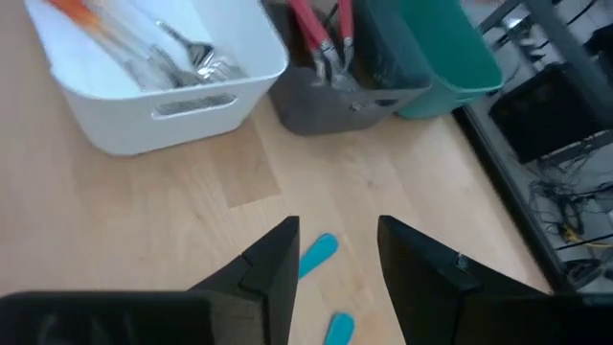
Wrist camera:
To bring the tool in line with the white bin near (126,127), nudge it left.
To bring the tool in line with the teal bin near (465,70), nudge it right.
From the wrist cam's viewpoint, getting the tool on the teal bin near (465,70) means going up.
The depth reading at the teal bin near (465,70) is 41.2 cm.
